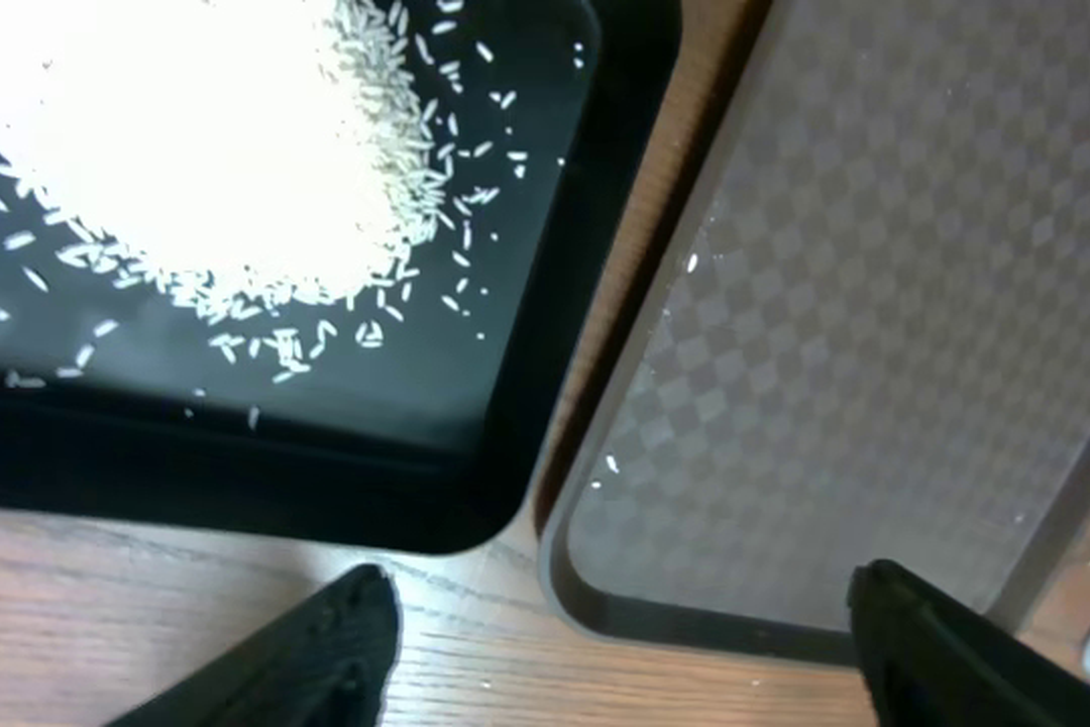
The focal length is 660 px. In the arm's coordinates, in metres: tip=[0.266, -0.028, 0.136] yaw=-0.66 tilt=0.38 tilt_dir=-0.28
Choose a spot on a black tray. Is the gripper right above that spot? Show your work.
Black tray: pixel (386, 457)
Going straight down, the gripper lands at: (468, 335)
Error right in the image ≈ -0.030 m
Error up in the image ≈ -0.043 m
Image right, in the arm's axes = (cos(yaw), sin(yaw)) = (cos(-0.66), sin(-0.66)) = (0.790, -0.613)
Image up, in the arm's axes = (-sin(yaw), cos(yaw)) = (0.613, 0.790)
Move = error right × image right + error up × image up = -0.030 × (0.790, -0.613) + (-0.043) × (0.613, 0.790) = (-0.050, -0.016) m
New position = tip + move = (0.266, -0.028) + (-0.050, -0.016) = (0.216, -0.044) m
Distance to move = √((-0.050)² + (-0.016)²) = 0.052 m
Lined up (within 0.02 m)? 0.052 ≥ 0.02, so no
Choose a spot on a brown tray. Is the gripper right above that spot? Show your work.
Brown tray: pixel (961, 245)
Going straight down, the gripper lands at: (468, 335)
Error right in the image ≈ 0.212 m
Error up in the image ≈ 0.024 m
Image right, in the arm's axes = (cos(yaw), sin(yaw)) = (cos(-0.66), sin(-0.66)) = (0.790, -0.613)
Image up, in the arm's axes = (-sin(yaw), cos(yaw)) = (0.613, 0.790)
Move = error right × image right + error up × image up = 0.212 × (0.790, -0.613) + 0.024 × (0.613, 0.790) = (0.182, -0.111) m
New position = tip + move = (0.266, -0.028) + (0.182, -0.111) = (0.448, -0.139) m
Distance to move = √(0.182² + (-0.111)²) = 0.213 m
Lined up (within 0.02 m)? 0.213 ≥ 0.02, so no
